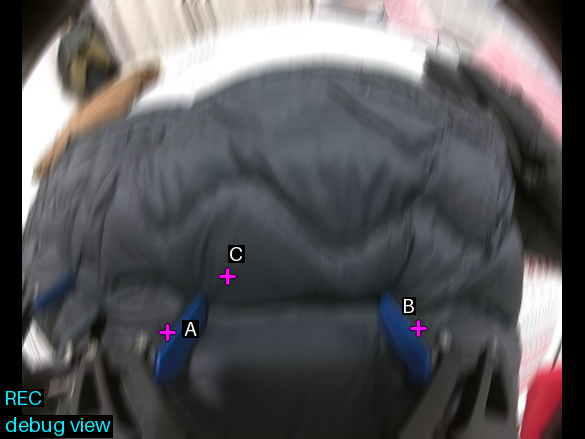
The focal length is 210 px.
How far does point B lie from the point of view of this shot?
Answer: 7.0cm.
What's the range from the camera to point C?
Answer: 10.0cm.
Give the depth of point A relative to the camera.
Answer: 7.1cm.
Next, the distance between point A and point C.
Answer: 4.1cm.
